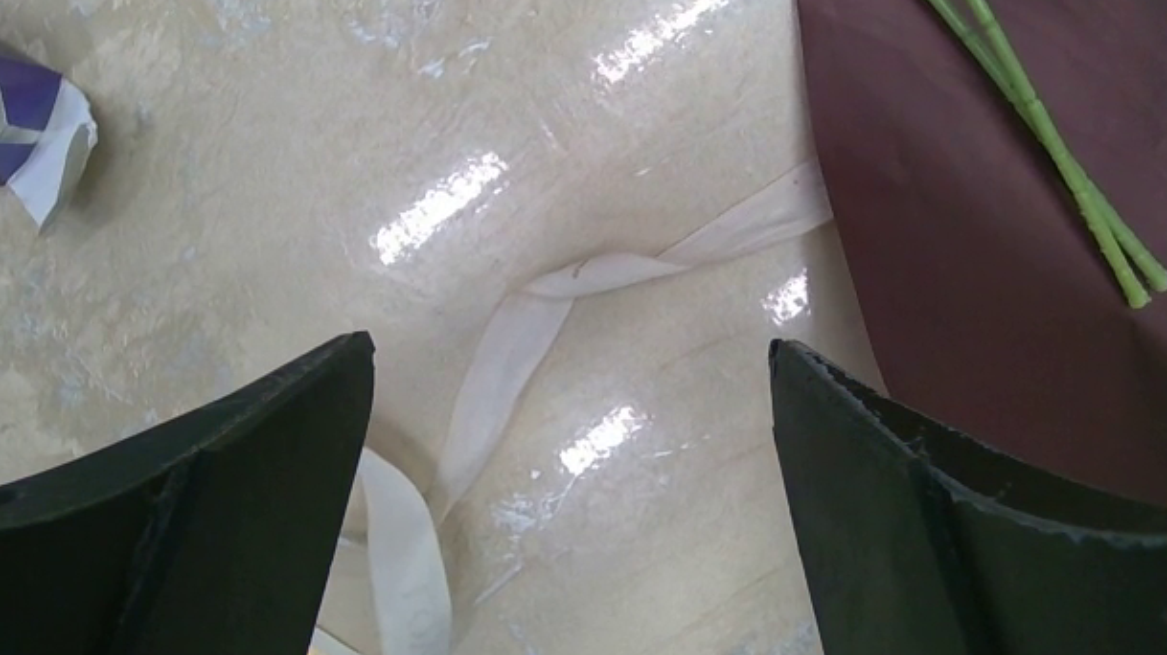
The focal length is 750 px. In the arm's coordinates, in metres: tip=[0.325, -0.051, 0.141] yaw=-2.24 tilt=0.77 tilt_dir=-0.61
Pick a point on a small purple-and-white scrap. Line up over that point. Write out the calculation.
Small purple-and-white scrap: at (31, 129)
Spot straight below the gripper: (602, 272)
Offset right in the picture ≈ -0.199 m
Offset up in the picture ≈ 0.050 m
Picture right, in the arm's axes = (cos(yaw), sin(yaw)) = (cos(-2.24), sin(-2.24)) = (-0.620, -0.784)
Picture up, in the arm's axes = (-sin(yaw), cos(yaw)) = (0.784, -0.620)
Move = offset right * picture right + offset up * picture up = -0.199 * (-0.620, -0.784) + 0.050 * (0.784, -0.620) = (0.163, 0.125) m
New position = tip + move = (0.325, -0.051) + (0.163, 0.125) = (0.488, 0.074) m
Length of the move = sqrt(0.163^2 + 0.125^2) = 0.205 m
Lined up before moving (within 0.02 m)? 0.205 >= 0.02, so no
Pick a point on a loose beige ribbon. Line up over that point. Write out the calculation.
Loose beige ribbon: at (506, 351)
Spot straight below the gripper: (602, 272)
Offset right in the picture ≈ -0.036 m
Offset up in the picture ≈ -0.030 m
Picture right, in the arm's axes = (cos(yaw), sin(yaw)) = (cos(-2.24), sin(-2.24)) = (-0.620, -0.784)
Picture up, in the arm's axes = (-sin(yaw), cos(yaw)) = (0.784, -0.620)
Move = offset right * picture right + offset up * picture up = -0.036 * (-0.620, -0.784) + (-0.030) * (0.784, -0.620) = (-0.001, 0.047) m
New position = tip + move = (0.325, -0.051) + (-0.001, 0.047) = (0.324, -0.004) m
Length of the move = sqrt((-0.001)^2 + 0.047^2) = 0.047 m
Lined up before moving (within 0.02 m)? 0.047 >= 0.02, so no
